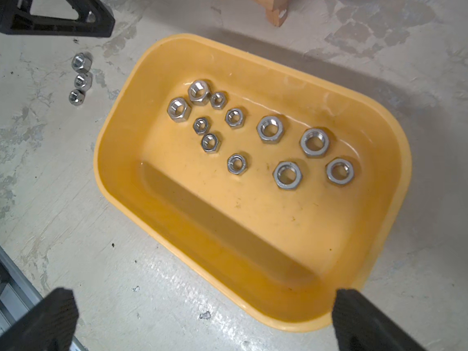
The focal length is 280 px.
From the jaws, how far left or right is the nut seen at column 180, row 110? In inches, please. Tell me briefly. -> It comes to 1.2 in left.
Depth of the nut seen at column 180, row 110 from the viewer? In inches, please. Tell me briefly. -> 12.7 in from the camera.
